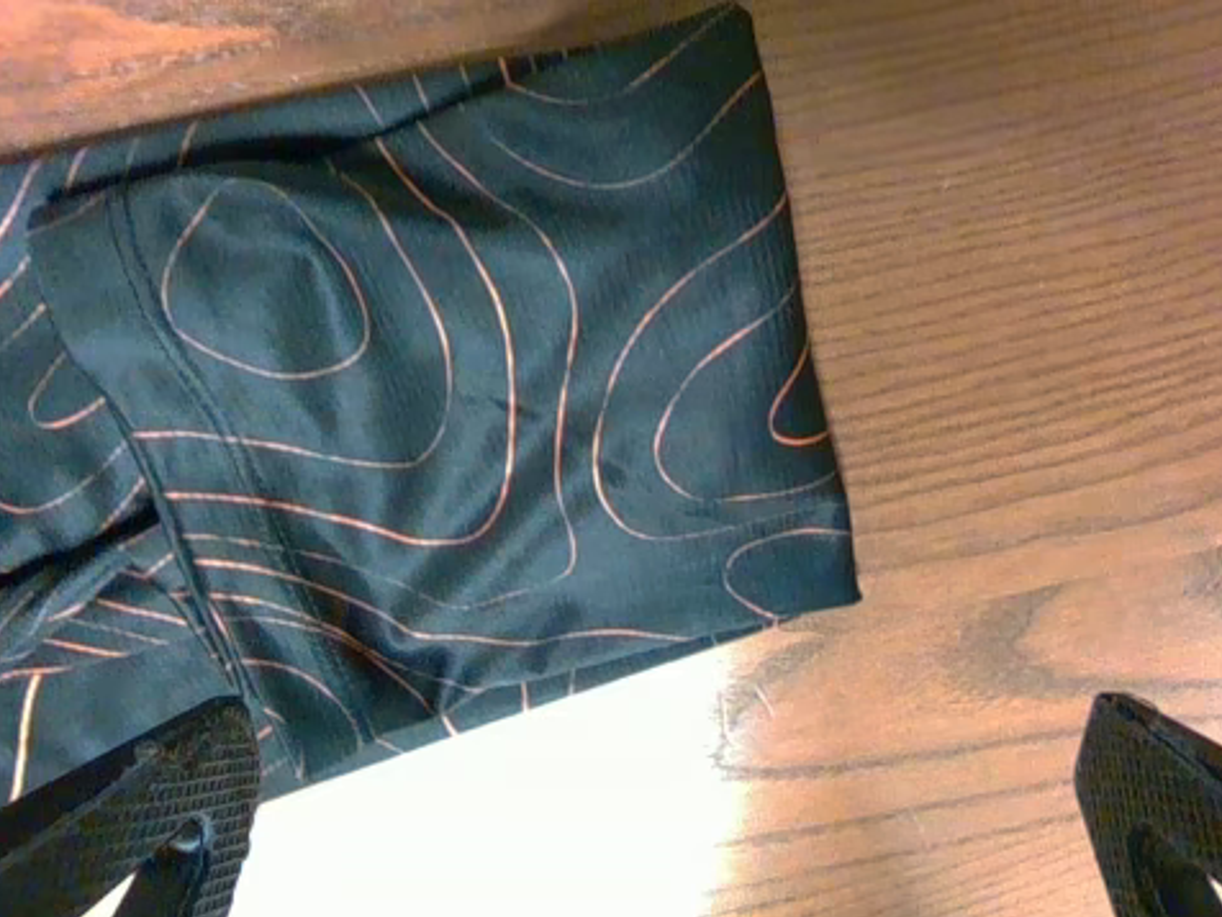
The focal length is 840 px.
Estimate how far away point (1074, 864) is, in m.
0.293
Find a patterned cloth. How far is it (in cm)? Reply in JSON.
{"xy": [329, 371], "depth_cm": 18.7}
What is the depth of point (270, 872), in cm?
24.3
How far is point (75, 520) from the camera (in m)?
0.201
